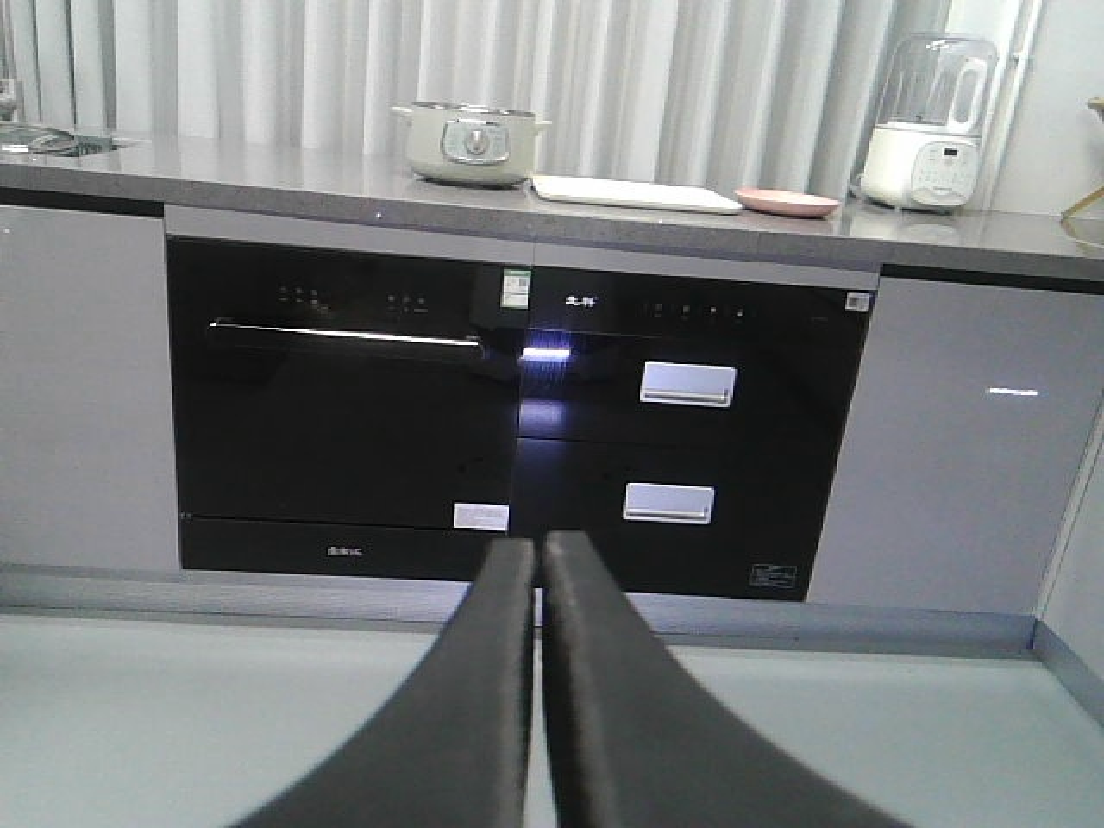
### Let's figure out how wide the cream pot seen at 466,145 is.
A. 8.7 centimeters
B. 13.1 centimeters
B

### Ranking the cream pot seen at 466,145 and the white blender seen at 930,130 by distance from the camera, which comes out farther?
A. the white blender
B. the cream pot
A

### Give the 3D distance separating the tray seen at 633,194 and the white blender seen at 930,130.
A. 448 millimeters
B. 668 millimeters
B

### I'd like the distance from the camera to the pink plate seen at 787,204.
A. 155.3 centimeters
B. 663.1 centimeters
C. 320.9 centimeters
A

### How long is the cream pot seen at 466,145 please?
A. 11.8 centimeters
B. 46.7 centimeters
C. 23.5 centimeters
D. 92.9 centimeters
C

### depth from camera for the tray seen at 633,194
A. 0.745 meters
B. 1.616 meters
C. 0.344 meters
B

